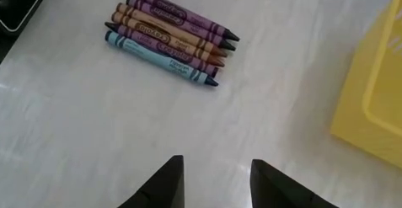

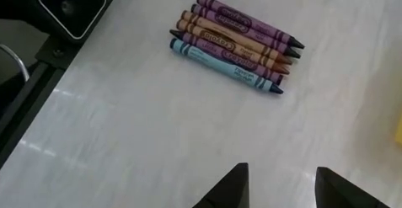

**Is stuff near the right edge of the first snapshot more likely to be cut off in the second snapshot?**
yes

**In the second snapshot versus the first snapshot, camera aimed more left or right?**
left

